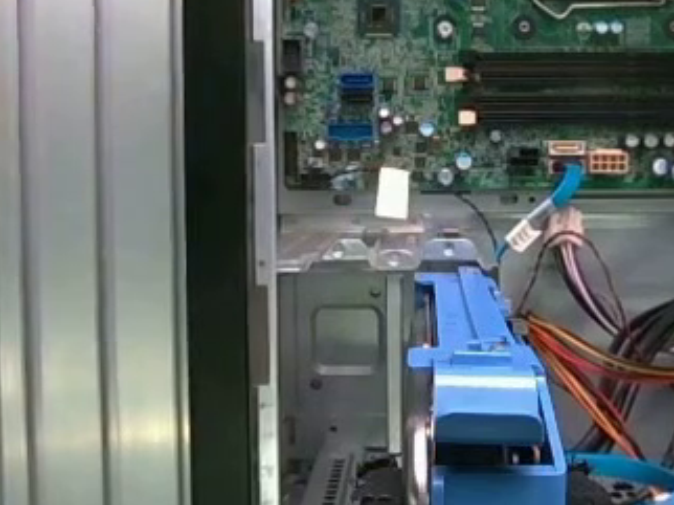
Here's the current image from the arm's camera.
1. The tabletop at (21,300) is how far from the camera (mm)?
It's about 450 mm away.
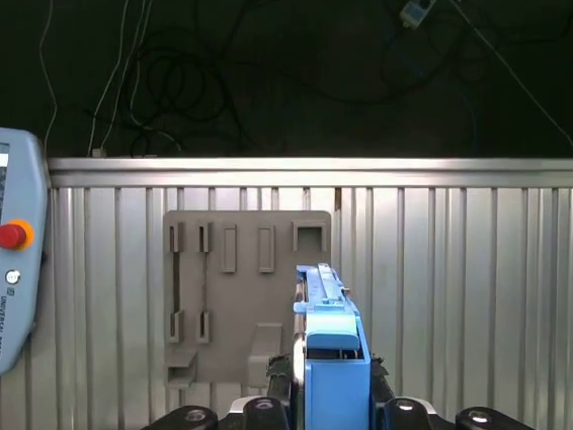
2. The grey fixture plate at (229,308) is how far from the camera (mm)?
It's about 502 mm away.
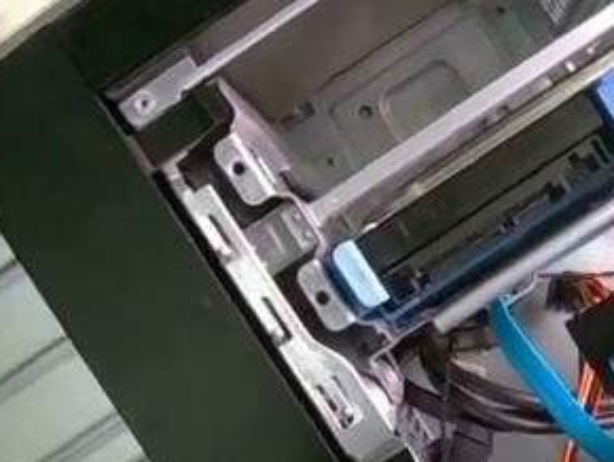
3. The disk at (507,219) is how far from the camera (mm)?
It's about 197 mm away.
